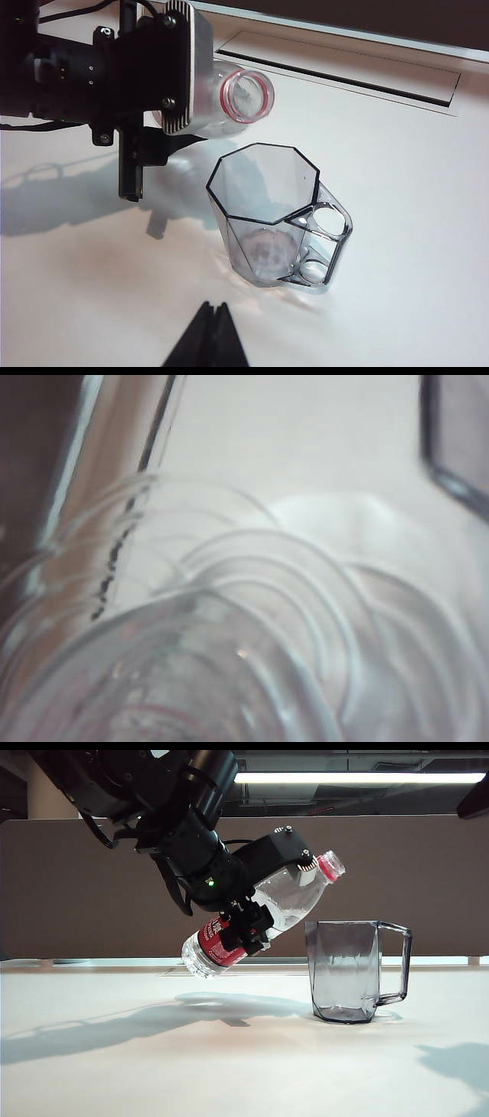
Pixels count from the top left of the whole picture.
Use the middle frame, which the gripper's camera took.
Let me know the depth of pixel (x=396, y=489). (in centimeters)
18.4 cm

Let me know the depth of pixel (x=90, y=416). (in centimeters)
44.4 cm

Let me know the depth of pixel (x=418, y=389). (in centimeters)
18.8 cm

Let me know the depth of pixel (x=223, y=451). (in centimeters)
27.4 cm

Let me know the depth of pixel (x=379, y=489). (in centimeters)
18.9 cm

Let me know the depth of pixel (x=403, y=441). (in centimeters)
18.6 cm

